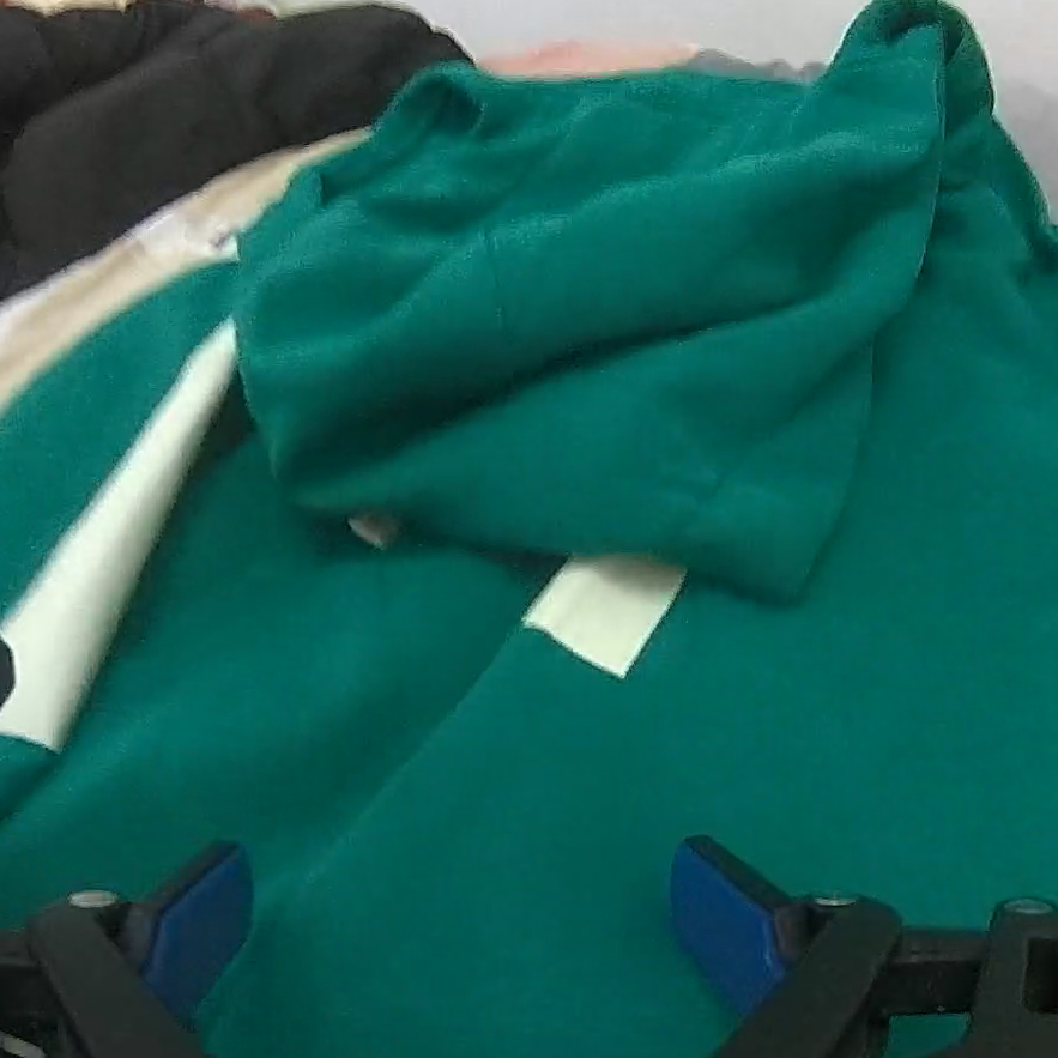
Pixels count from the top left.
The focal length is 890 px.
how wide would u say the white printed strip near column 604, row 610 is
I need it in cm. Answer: About 3 centimetres, judging by the image.
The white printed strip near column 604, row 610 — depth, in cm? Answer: I'd estimate 21 centimetres.
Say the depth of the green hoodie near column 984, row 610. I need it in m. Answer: Somewhere near 0.19 metres.
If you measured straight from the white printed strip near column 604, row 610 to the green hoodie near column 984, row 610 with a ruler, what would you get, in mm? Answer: They're about 97 millimetres apart.
